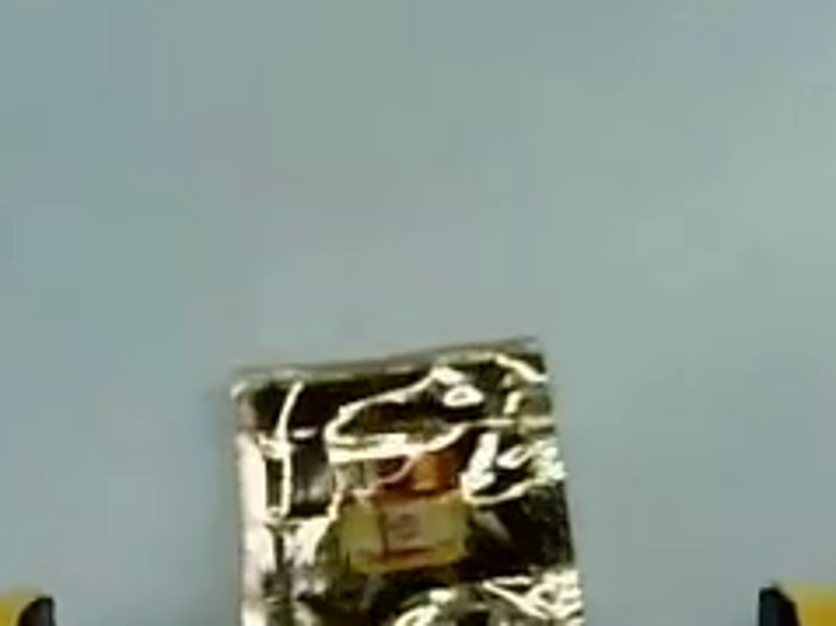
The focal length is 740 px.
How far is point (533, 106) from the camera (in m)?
0.177
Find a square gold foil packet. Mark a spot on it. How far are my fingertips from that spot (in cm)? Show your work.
Where the fingertips would meet: at (370, 570), depth ~ 12.4 cm
Square gold foil packet: at (407, 543), depth ~ 13.4 cm
Forward = object depth - fingertip depth = 13.4 - 12.4 = 1.0 cm
Right of the fingertips ~ 0.7 cm
Down from the fingertips ~ -0.2 cm
Distance = sqrt(forward**2 + right**2 + down**2) = sqrt(1.0**2 + 0.7**2 + (-0.2)**2) = 1.2 cm
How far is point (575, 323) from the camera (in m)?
0.151
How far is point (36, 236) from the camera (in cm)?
16.8
